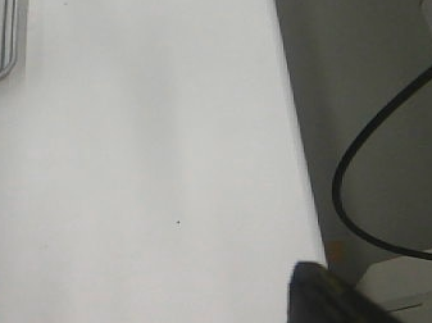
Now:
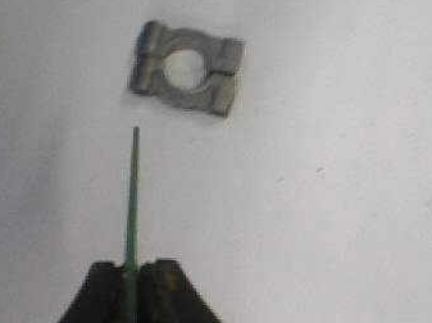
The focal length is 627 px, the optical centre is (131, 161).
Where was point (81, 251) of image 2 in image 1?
out of view
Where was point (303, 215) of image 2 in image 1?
out of view
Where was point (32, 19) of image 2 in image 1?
out of view
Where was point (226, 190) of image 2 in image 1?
out of view
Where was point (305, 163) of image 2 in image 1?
out of view
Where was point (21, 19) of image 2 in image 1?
out of view
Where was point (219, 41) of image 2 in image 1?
out of view
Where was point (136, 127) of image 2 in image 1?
out of view
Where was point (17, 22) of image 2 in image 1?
out of view
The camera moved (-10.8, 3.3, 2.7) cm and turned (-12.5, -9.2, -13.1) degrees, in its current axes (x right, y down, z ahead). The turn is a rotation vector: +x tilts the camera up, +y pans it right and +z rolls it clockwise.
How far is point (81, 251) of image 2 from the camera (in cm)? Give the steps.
Same point in image 1: out of view, so can't triangulate
Depth ≈ 30.6 cm
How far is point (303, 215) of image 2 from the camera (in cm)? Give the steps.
Same point in image 1: out of view, so can't triangulate
Depth ≈ 30.7 cm
